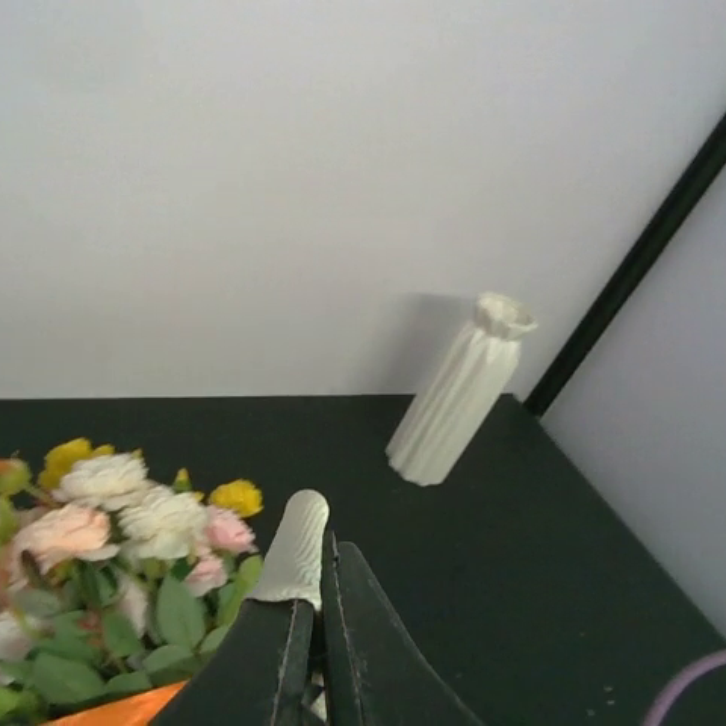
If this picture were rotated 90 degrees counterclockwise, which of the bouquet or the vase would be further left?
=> The vase.
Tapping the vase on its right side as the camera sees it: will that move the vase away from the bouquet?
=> No.
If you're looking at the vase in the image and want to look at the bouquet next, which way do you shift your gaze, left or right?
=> Left.
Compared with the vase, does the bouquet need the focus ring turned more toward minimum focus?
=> Yes.
